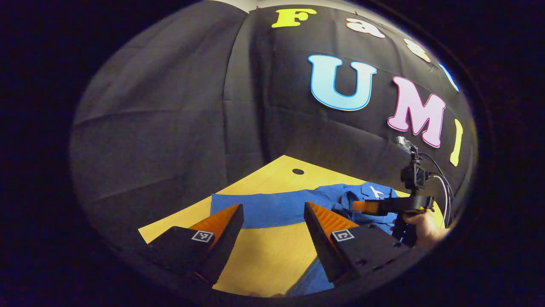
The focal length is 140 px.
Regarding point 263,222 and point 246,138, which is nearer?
point 263,222

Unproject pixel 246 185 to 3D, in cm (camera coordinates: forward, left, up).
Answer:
(42.0, 8.1, -10.4)

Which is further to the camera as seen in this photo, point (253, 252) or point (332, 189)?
point (332, 189)

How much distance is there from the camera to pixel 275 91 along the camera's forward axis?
62.6 cm

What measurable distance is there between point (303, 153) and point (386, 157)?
42.6cm

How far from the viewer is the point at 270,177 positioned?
494 mm

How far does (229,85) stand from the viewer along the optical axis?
22.89 inches

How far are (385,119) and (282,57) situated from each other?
59.9 centimetres

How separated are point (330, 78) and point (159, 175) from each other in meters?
0.89

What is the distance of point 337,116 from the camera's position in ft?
1.71

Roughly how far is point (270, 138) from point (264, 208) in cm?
50.2

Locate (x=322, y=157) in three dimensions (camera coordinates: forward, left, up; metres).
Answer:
(0.633, -0.247, 0.000)

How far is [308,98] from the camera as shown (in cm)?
55.3

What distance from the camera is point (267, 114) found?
70.4cm

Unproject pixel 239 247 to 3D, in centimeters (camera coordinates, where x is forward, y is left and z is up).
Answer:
(20.4, 6.4, -20.1)

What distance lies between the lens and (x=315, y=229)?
4.06 inches

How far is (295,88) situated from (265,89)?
0.17m

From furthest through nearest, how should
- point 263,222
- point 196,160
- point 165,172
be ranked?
point 196,160 > point 165,172 > point 263,222

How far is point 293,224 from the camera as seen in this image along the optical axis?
28.1cm

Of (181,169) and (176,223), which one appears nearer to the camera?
(176,223)

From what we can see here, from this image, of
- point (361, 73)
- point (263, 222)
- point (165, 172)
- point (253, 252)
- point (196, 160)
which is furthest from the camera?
point (196, 160)

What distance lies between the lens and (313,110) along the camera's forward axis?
22.37 inches

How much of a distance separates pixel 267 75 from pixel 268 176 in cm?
58.5
